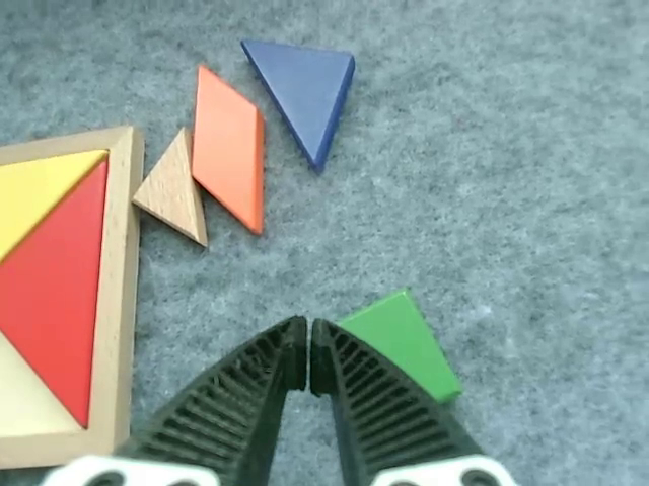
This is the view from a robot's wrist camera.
the wooden triangle located at column 174, row 190 depth value: 16.6 centimeters
the point at column 160, row 181 z-depth: 16.8 centimeters
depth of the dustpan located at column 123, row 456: Not found
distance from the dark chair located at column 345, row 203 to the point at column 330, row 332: No dark chair in this image
